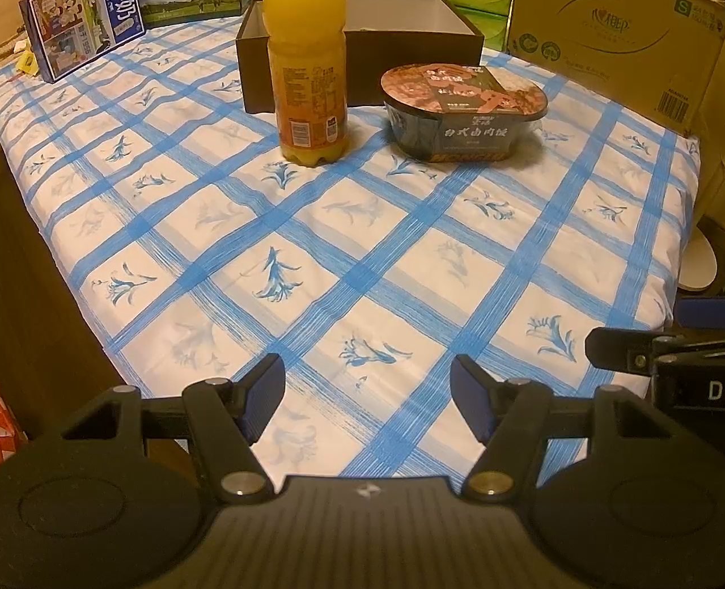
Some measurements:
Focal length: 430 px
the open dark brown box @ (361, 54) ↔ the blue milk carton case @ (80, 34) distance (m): 0.713
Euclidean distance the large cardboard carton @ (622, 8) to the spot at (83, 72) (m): 1.090
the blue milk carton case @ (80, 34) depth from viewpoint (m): 0.659
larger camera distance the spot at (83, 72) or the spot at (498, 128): spot at (83, 72)
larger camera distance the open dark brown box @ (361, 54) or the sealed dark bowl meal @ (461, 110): open dark brown box
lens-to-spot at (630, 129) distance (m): 0.571
